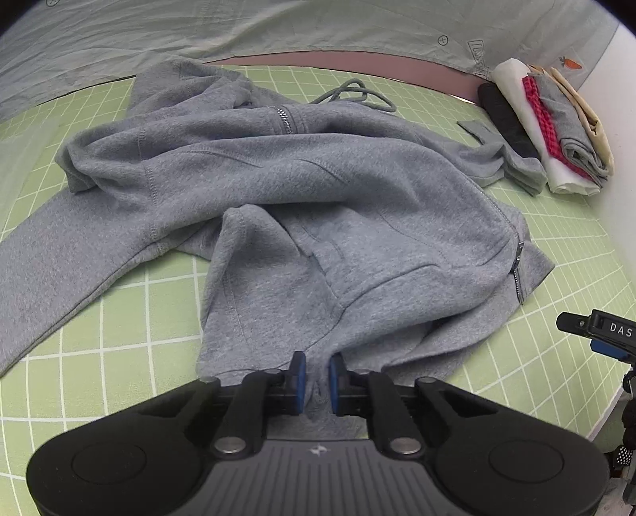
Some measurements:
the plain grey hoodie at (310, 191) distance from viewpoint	20.4 cm
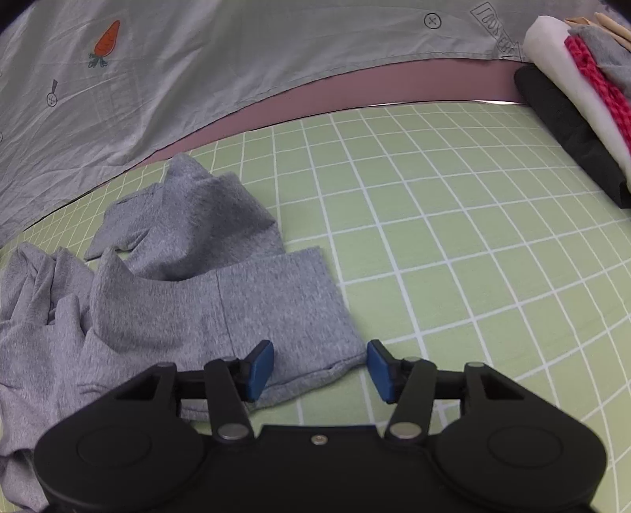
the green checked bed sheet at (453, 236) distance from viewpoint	20.5 cm
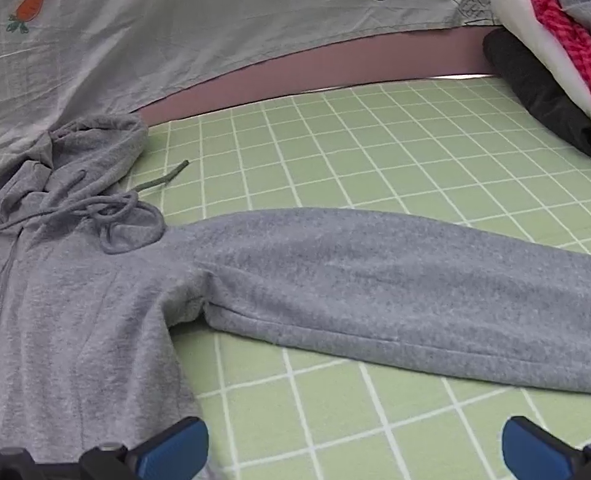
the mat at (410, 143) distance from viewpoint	43.0 cm
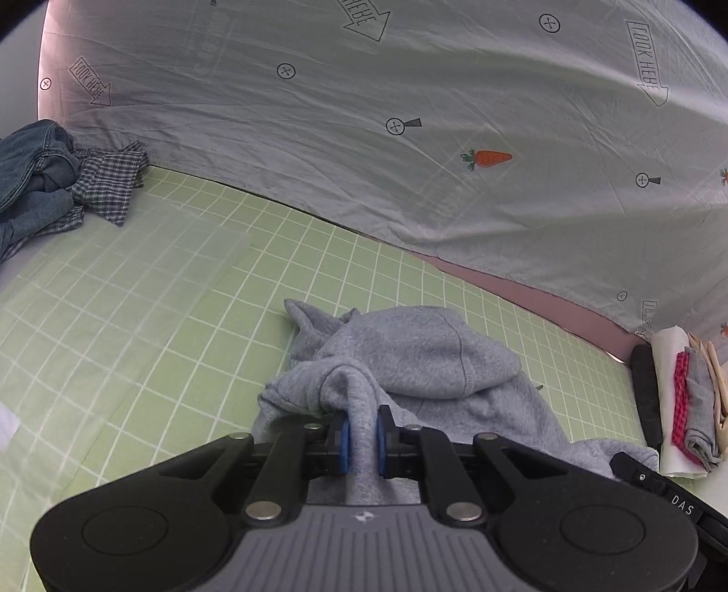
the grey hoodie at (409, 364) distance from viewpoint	28.6 cm
